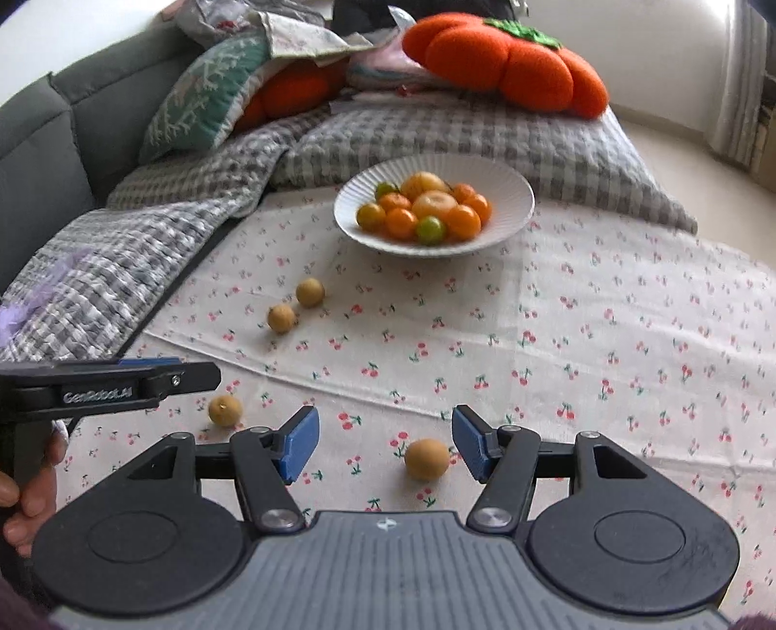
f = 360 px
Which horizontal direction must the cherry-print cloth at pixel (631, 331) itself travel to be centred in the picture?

left

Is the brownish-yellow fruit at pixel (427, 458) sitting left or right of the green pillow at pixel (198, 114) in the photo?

right

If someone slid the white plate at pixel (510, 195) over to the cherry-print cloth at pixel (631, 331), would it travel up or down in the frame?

down

